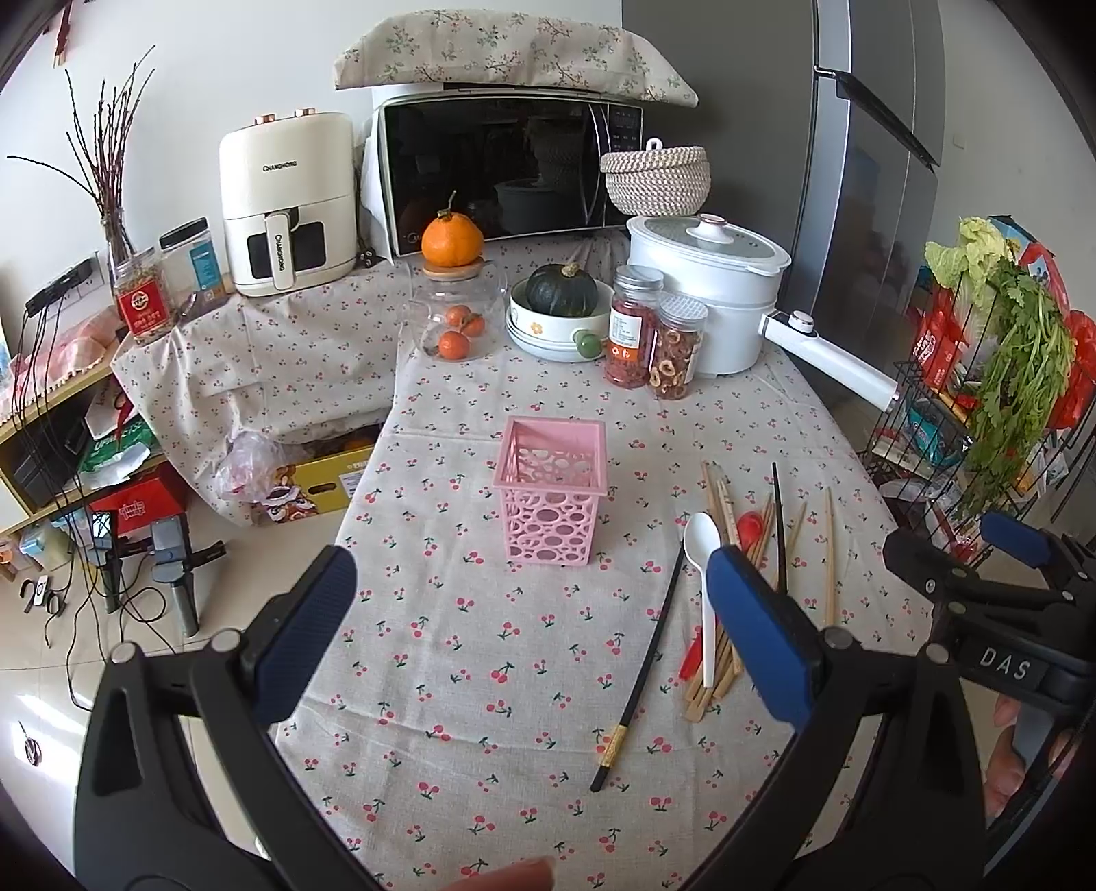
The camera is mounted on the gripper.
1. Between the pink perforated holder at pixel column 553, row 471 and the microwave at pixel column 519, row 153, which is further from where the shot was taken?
the microwave
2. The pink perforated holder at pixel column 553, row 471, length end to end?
about 4.6 inches
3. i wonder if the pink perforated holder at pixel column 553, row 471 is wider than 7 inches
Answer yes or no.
no
